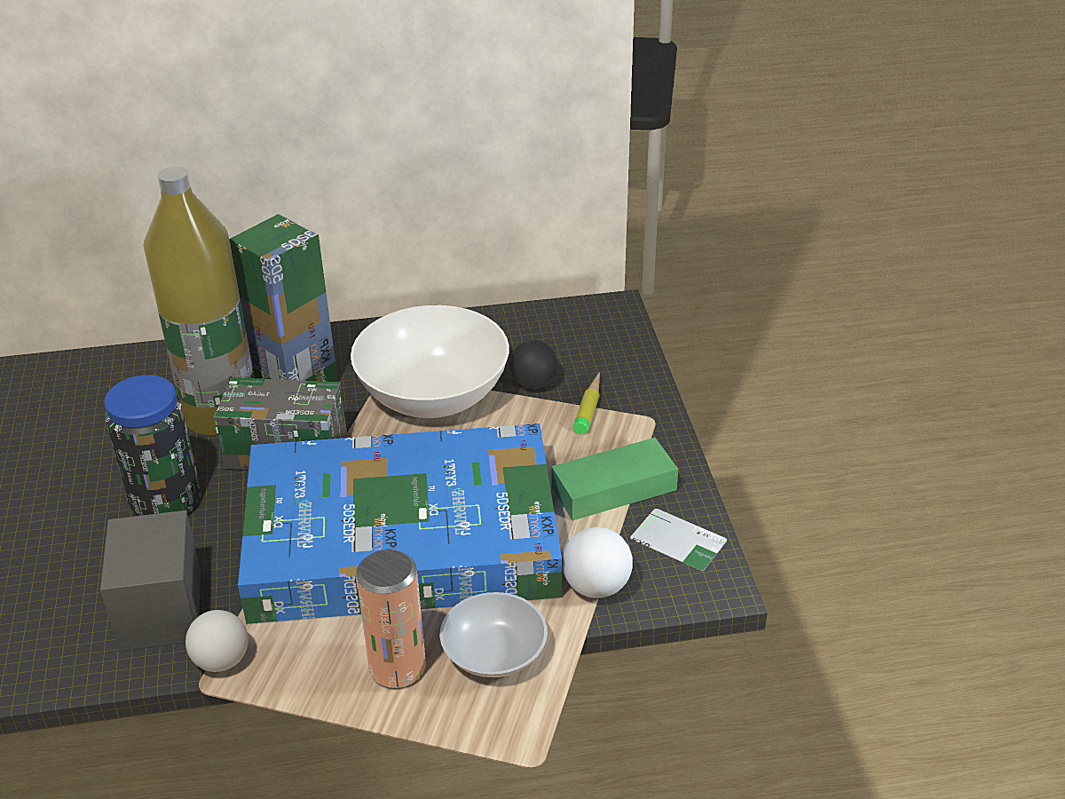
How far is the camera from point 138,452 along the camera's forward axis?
1366 millimetres

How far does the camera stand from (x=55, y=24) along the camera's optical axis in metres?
1.545

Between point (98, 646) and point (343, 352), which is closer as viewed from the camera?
point (98, 646)

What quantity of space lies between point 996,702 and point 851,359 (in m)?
0.952

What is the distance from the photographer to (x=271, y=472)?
140.7 cm

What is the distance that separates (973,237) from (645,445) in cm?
220.6

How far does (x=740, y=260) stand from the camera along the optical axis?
10.928 feet

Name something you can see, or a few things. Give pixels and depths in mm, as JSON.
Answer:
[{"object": "box", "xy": [150, 579], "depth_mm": 1254}]

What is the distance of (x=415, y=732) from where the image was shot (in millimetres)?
1217

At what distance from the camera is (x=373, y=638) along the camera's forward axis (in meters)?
1.216

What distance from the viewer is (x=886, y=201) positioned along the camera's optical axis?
353.6 centimetres

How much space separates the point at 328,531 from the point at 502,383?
352 mm

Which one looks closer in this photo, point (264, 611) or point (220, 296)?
point (264, 611)

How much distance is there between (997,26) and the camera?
437.2 centimetres

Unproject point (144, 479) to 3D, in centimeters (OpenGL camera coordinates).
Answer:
(-39.6, -8.2, -138.9)

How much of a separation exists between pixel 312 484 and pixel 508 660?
11.07 inches

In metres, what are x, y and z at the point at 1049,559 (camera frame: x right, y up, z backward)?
(0.960, -0.297, -2.531)

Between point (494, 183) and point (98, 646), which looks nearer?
point (98, 646)
